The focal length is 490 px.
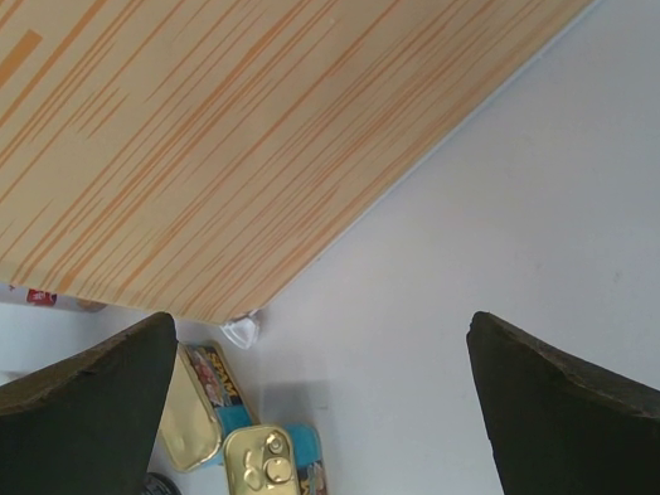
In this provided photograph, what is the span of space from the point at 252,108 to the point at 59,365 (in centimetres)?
16.4

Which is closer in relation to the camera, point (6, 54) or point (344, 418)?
point (6, 54)

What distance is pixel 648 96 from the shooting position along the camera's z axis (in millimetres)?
327

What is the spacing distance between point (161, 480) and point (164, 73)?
0.343 m

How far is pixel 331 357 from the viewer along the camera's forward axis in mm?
372

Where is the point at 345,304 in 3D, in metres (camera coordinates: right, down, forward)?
(0.012, 0.044, 0.376)

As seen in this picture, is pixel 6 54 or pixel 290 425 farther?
pixel 290 425

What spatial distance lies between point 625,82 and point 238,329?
0.324 metres

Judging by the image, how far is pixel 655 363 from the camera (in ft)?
0.958

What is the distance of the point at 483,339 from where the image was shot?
0.446 ft

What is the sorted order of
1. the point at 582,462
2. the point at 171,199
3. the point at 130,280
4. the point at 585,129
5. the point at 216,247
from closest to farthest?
1. the point at 582,462
2. the point at 171,199
3. the point at 130,280
4. the point at 216,247
5. the point at 585,129

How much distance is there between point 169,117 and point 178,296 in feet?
0.436

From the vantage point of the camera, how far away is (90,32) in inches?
6.56

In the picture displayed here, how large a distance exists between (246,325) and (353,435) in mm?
115

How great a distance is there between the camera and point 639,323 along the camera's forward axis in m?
0.300

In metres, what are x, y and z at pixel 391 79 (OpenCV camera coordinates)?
(0.034, -0.094, 0.280)

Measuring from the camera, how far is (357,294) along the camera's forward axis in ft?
1.230

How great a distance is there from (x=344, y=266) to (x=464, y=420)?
5.53 inches

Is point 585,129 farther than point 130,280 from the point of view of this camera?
Yes

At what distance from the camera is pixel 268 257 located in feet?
1.114

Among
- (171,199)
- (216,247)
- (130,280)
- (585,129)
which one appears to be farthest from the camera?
(585,129)

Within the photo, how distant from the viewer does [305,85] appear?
0.797 feet

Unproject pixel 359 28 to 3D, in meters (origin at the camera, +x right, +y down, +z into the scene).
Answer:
(0.014, -0.104, 0.237)
